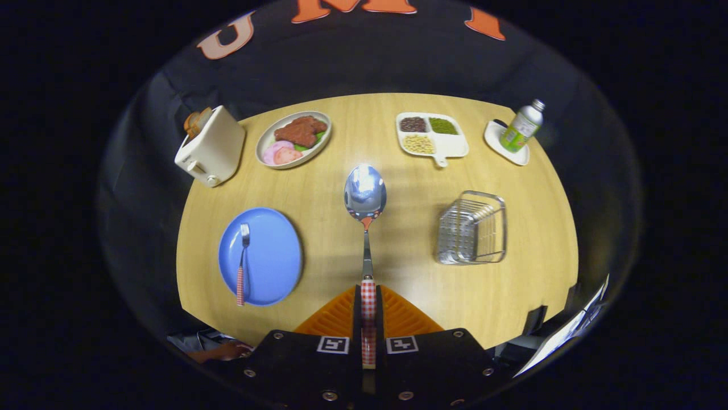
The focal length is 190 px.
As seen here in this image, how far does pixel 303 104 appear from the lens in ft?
1.62

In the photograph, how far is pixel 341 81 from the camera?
483 mm

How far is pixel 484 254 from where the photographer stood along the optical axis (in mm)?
285

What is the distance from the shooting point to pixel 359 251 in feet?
1.02

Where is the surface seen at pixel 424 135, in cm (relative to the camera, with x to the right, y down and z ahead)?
(12.3, -19.7, 37.2)

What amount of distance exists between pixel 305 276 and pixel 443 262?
0.792 ft

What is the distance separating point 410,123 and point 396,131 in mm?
45

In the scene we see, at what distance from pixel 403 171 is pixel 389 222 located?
12.4 cm

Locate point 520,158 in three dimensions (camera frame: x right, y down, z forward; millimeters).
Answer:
(399, -163, 350)

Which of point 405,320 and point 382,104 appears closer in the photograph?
point 405,320

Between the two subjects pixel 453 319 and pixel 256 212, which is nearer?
pixel 453 319

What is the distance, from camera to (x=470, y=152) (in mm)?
363

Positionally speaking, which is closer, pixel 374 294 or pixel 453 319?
pixel 374 294

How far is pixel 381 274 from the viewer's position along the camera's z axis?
293 mm

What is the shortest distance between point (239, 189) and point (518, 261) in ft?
2.17

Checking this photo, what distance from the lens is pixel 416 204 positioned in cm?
33.1

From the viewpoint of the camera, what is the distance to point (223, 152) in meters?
0.34

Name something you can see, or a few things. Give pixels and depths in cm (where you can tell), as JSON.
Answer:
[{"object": "spoon", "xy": [365, 197], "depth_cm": 20.4}, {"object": "wooden table", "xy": [398, 273], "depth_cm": 29.1}, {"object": "green-labelled bottle", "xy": [524, 126]}, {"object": "wire cutlery holder", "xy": [474, 229]}, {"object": "white toaster", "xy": [210, 147]}, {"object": "blue plate", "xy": [260, 255], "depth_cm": 31.1}]
